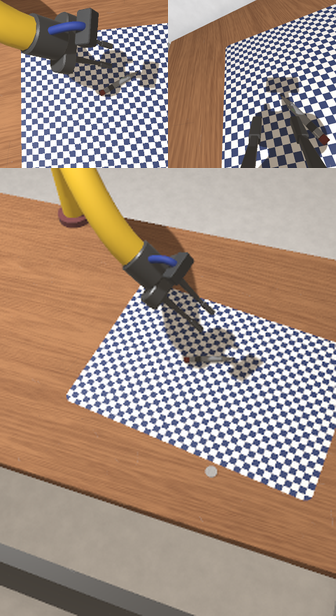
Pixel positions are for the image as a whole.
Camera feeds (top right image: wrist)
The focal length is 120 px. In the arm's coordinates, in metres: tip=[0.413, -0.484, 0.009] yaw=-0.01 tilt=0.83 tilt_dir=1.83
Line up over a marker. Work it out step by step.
Marker: pixel (306, 122)
Spot straight below the gripper: (286, 132)
Gap right in the picture ~ 0.037 m
Gap up in the picture ~ 0.012 m
Picture right, in the arm's axes = (cos(yaw), sin(yaw)) = (cos(-0.01), sin(-0.01)) = (1.000, -0.010)
Picture up, in the arm's axes = (-sin(yaw), cos(yaw)) = (0.010, 1.000)
Move = gap right * picture right + gap up * picture up = 0.037 * (1.000, -0.010) + 0.012 * (0.010, 1.000) = (0.037, 0.012) m
New position = tip + move = (0.413, -0.484) + (0.037, 0.012) = (0.450, -0.472) m
Length of the move = sqrt(0.037**2 + 0.012**2) = 0.039 m
Lined up before moving (within 0.02 m)? 0.039 >= 0.02, so no
